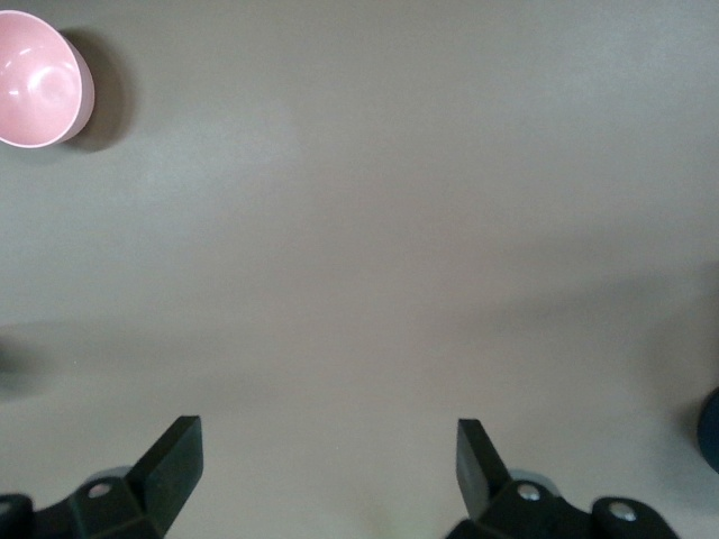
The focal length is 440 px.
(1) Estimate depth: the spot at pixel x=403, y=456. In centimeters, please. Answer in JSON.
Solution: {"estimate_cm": 58.4}
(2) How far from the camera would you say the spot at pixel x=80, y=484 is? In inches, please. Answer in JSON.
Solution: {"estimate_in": 24.8}
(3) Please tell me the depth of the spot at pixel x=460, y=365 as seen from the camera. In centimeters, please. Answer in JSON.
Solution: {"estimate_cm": 55.1}
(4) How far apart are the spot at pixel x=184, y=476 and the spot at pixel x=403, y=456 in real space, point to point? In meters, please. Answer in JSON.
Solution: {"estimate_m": 0.499}
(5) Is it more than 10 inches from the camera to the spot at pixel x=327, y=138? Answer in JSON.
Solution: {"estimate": true}
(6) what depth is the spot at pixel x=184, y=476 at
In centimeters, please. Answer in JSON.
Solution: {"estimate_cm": 13.5}
